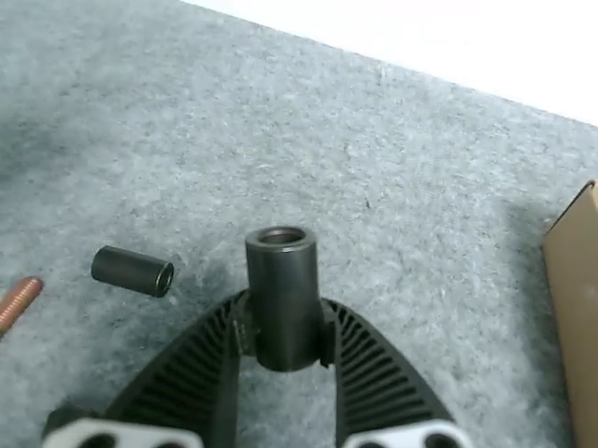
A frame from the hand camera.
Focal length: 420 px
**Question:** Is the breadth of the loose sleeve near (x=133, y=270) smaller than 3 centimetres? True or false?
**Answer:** true

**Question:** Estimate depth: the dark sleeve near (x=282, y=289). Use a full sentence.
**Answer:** In camera coordinates, the dark sleeve near (x=282, y=289) has a depth of 10.8 centimetres.

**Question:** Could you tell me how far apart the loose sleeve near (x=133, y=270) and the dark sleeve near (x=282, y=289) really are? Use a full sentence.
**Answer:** The straight-line distance between the loose sleeve near (x=133, y=270) and the dark sleeve near (x=282, y=289) is 11.6 centimetres.

